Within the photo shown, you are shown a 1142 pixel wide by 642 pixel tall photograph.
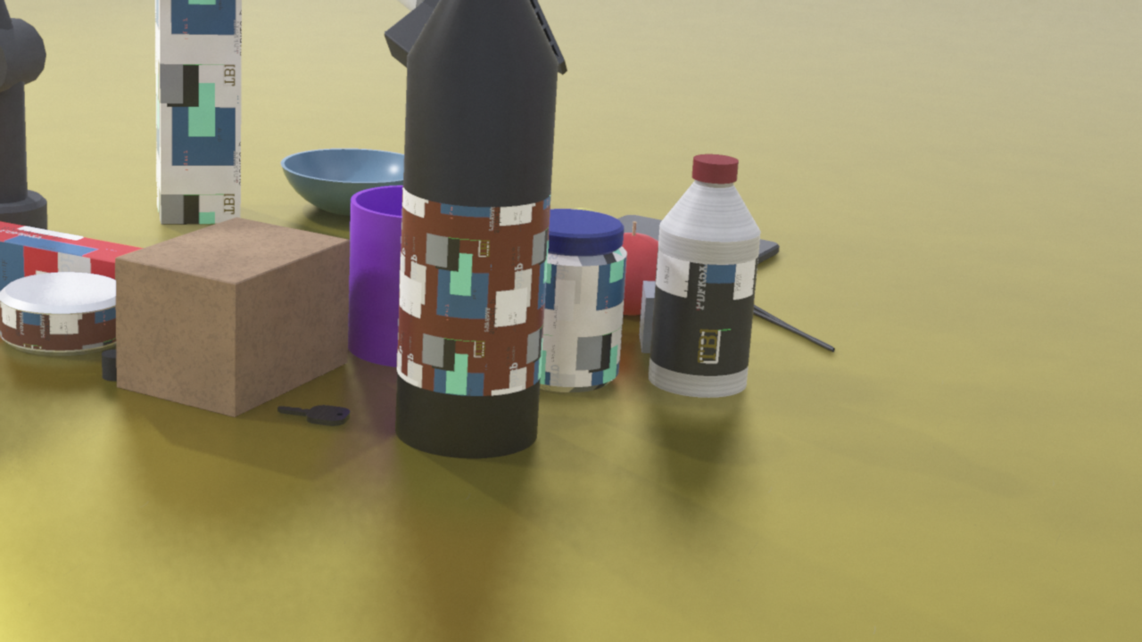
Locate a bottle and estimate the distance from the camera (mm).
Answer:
(705, 286), 1239 mm

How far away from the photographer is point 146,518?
1027 mm

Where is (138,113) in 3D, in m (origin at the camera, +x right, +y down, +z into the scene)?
(-0.454, -0.218, 1.995)

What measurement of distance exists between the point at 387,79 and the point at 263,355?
43.57 inches

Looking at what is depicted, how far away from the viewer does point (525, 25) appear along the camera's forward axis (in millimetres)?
1080

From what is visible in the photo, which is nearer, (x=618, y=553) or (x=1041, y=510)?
(x=618, y=553)

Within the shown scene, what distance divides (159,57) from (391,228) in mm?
399

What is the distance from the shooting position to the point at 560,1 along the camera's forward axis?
294.6 cm

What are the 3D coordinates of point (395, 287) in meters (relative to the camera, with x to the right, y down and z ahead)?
(-0.117, -0.022, 1.267)

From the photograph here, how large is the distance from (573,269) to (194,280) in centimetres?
23.9

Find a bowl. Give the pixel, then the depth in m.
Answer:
(341, 170), 1.720 m

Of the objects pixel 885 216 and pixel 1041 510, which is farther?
pixel 885 216

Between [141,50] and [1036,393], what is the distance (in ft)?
4.567

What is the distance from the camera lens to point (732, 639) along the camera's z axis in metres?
0.931

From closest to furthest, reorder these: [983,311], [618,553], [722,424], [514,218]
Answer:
[618,553] → [514,218] → [722,424] → [983,311]

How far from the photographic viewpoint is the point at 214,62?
5.110 ft

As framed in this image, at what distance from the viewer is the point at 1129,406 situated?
1295 mm

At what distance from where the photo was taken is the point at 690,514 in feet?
3.525

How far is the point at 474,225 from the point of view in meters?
1.091
